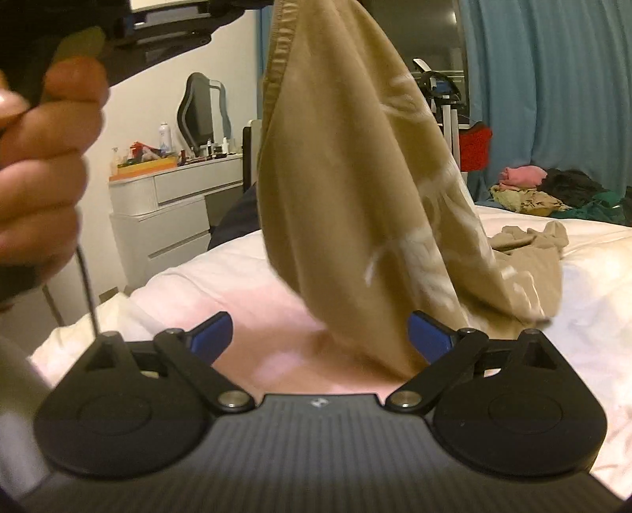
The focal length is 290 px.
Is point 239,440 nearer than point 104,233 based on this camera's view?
Yes

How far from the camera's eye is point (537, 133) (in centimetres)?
113.3

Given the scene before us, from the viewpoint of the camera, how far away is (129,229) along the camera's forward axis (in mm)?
1061

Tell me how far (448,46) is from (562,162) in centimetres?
100.6

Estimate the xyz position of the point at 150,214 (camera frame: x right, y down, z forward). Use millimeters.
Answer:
(-706, -135, 1059)

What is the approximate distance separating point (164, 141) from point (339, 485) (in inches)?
58.48

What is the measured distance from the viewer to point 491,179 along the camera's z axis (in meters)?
1.318

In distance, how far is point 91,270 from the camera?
3.500ft

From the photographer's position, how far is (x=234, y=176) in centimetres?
146.1

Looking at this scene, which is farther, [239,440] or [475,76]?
[475,76]

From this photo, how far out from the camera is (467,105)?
130.0 cm

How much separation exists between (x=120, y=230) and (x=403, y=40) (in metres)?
2.035

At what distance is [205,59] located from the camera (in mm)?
1540

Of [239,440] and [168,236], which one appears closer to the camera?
[239,440]

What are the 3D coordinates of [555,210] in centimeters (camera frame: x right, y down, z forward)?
(97.5, -15.4, 93.4)

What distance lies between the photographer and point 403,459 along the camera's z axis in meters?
0.041

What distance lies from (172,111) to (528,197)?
1.878m

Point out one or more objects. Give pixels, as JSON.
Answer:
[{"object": "tan garment", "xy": [348, 190]}, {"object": "bed", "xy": [585, 300]}]
